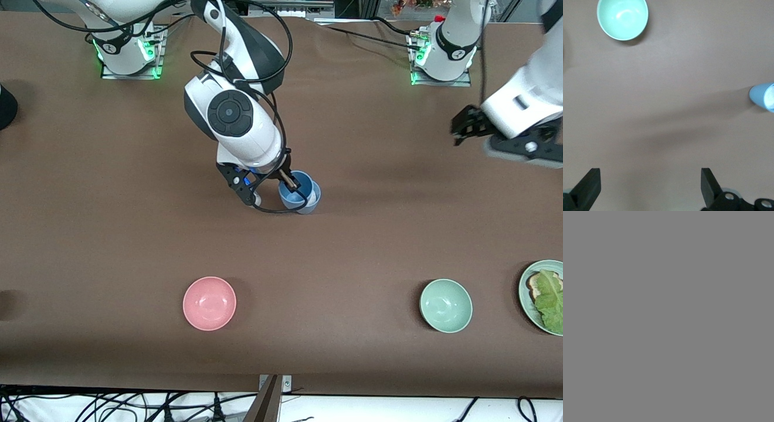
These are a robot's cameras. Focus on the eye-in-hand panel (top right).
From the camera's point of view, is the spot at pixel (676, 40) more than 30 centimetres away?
yep

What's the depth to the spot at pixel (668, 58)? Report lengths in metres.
0.520 metres

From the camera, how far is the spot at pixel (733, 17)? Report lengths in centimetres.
50.5 centimetres

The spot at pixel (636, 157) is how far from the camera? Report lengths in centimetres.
57.5 centimetres

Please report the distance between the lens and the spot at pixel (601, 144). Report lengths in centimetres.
56.2 centimetres

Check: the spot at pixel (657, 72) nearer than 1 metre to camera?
yep

